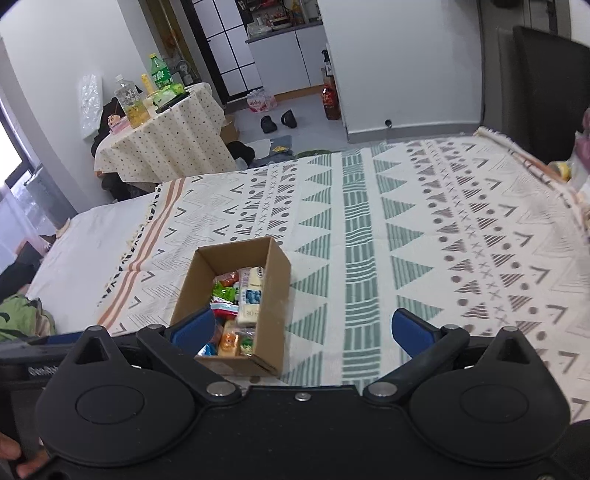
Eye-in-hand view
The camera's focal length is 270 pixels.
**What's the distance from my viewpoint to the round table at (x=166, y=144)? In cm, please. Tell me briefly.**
Measured from the camera, the round table at (x=166, y=144) is 89.7 centimetres away.

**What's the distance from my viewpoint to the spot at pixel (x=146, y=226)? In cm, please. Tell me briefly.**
Measured from the camera, the spot at pixel (x=146, y=226) is 78.2 centimetres away.

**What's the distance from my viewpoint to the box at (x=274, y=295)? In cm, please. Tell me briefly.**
Measured from the camera, the box at (x=274, y=295) is 38.7 centimetres away.

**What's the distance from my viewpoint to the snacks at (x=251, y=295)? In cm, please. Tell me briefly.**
Measured from the camera, the snacks at (x=251, y=295) is 40.4 centimetres away.

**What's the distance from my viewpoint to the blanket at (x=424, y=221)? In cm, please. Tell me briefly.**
Measured from the camera, the blanket at (x=424, y=221) is 50.2 centimetres away.

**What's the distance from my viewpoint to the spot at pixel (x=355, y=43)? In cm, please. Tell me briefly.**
Measured from the camera, the spot at pixel (x=355, y=43) is 121.0 centimetres away.

